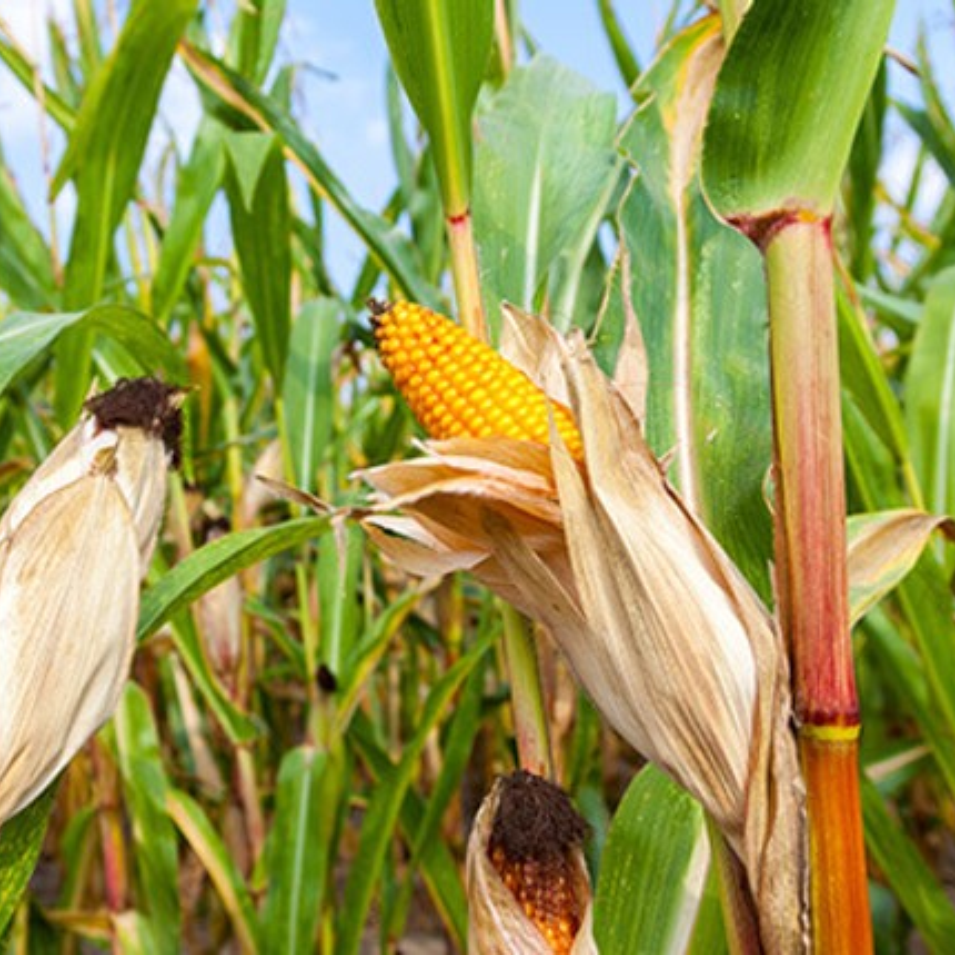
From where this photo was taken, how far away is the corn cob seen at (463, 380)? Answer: The camera is 0.636 m from the corn cob seen at (463, 380).
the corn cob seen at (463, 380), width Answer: I'd put it at 0.043 m.
